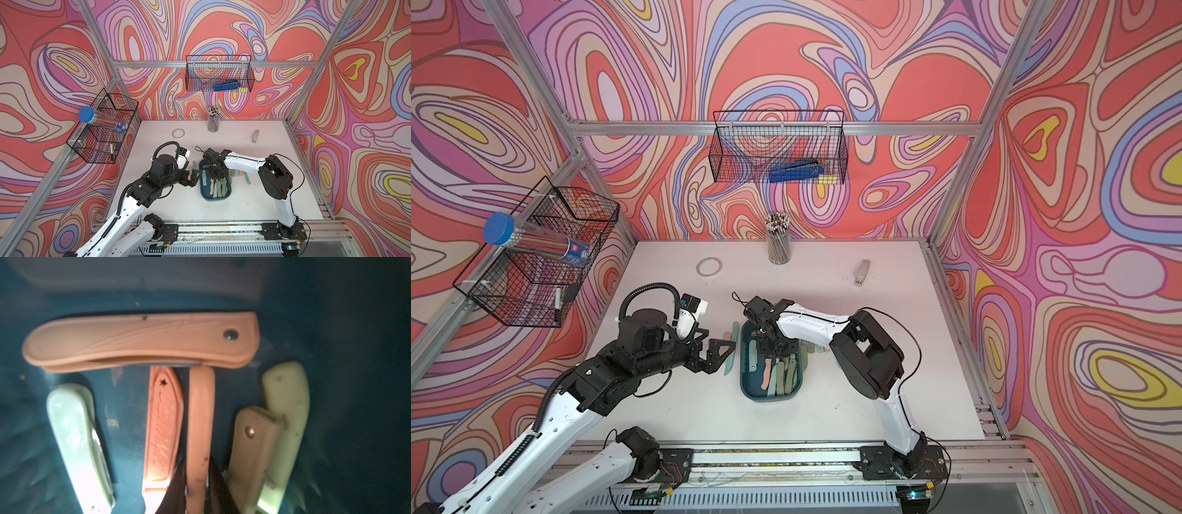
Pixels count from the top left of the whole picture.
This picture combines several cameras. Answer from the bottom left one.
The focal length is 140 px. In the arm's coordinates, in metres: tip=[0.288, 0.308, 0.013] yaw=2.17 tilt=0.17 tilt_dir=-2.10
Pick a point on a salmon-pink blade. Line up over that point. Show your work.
Salmon-pink blade: pixel (164, 426)
Spot straight below the gripper: (201, 467)
Gap right in the image ≈ -0.021 m
Gap up in the image ≈ 0.031 m
Image right, in the arm's axes = (cos(yaw), sin(yaw)) = (cos(2.17), sin(2.17)) = (-0.564, 0.826)
Image up, in the arm's axes = (-sin(yaw), cos(yaw)) = (-0.826, -0.564)
Move = gap right × image right + gap up × image up = -0.021 × (-0.564, 0.826) + 0.031 × (-0.826, -0.564) = (-0.014, -0.035) m
Goal = tip + move = (0.288, 0.308) + (-0.014, -0.035) = (0.274, 0.273) m
Distance to move = √((-0.014)² + (-0.035)²) = 0.038 m
Lined up before moving (within 0.02 m)? 0.038 ≥ 0.02, so no
